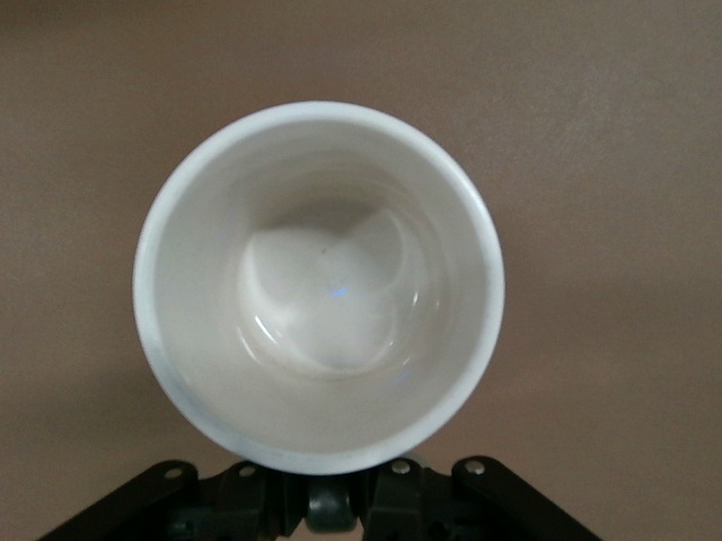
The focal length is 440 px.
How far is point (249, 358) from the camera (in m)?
0.153
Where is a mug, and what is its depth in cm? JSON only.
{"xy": [319, 282], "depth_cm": 17.6}
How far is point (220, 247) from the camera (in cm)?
14.6
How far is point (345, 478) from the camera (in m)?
0.121
